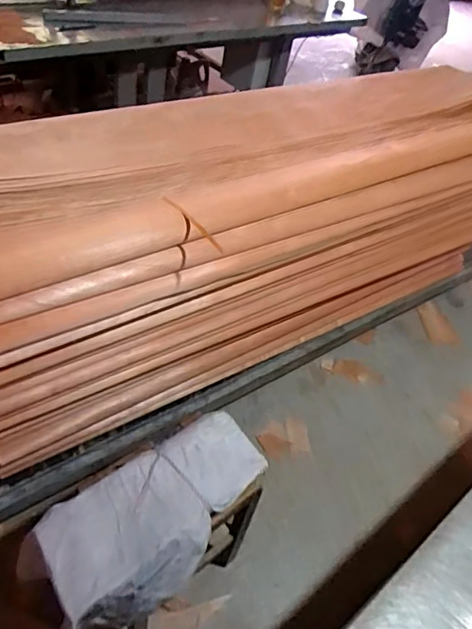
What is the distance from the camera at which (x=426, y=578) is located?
0.913m

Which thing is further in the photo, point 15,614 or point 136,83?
point 136,83

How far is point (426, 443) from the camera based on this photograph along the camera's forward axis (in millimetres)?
1667

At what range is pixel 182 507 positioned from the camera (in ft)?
3.212

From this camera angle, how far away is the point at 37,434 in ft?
3.945

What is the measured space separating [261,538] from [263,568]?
0.074 m

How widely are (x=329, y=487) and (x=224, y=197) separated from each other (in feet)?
3.146

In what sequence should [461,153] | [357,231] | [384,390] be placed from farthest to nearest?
[384,390], [461,153], [357,231]

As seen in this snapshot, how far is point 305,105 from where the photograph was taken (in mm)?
1453

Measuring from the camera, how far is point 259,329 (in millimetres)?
1479

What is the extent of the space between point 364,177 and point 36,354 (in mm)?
894

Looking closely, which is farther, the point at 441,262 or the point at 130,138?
the point at 441,262

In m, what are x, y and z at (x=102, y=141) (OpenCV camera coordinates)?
(-0.325, -0.422, 1.173)

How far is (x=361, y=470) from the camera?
1.594 metres

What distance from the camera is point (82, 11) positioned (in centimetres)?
192.7

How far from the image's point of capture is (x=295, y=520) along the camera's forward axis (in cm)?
147.7

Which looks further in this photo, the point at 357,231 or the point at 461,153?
the point at 461,153

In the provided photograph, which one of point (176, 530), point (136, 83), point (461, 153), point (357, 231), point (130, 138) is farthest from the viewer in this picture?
point (136, 83)

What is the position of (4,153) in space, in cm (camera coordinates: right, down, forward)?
(-50.1, -34.8, 103.1)

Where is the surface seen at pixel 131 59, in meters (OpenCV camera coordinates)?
(-0.414, -1.012, 1.891)

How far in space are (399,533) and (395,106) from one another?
129.7 centimetres

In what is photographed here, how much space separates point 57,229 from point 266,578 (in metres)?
1.039

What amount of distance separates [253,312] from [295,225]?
0.966ft
